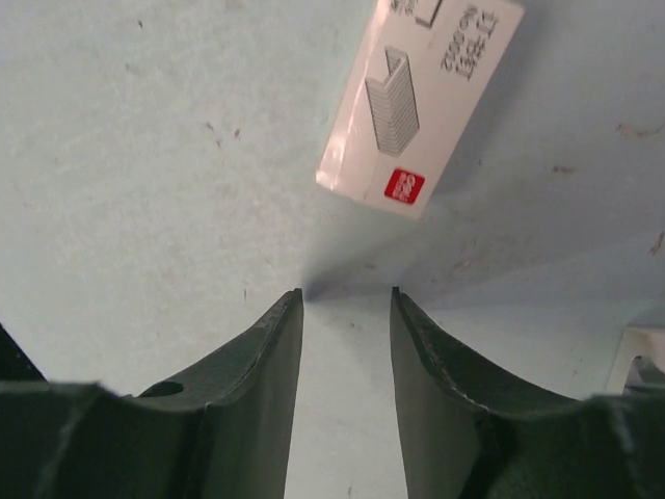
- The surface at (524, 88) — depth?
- 4 in.
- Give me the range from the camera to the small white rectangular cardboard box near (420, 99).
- 4 in.
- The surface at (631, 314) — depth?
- 5 in.
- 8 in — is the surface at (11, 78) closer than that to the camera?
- Yes.
